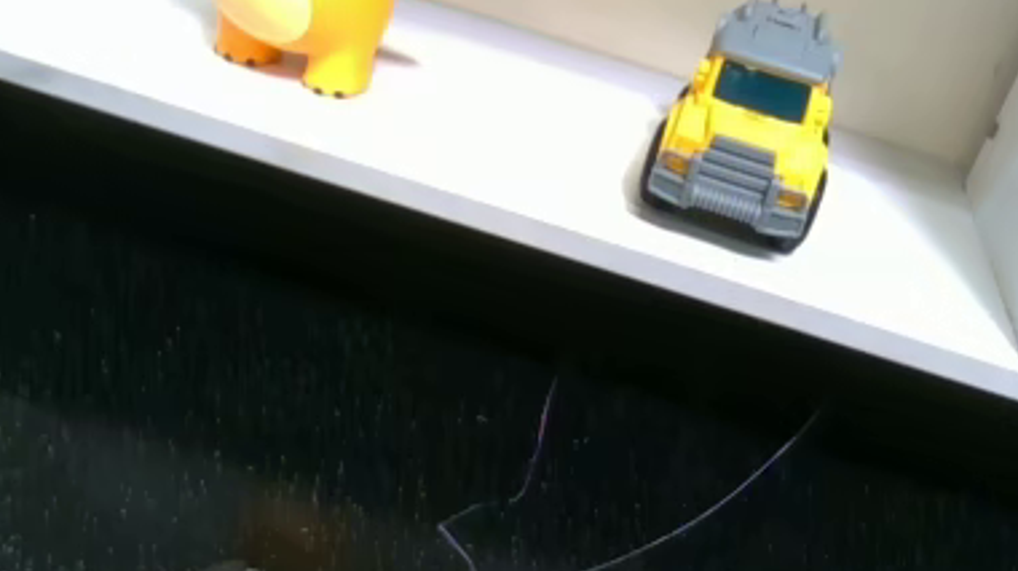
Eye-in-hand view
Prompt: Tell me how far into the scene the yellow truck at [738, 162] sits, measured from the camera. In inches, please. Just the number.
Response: 11.5

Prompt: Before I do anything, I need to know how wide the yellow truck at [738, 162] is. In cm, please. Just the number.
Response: 5.3

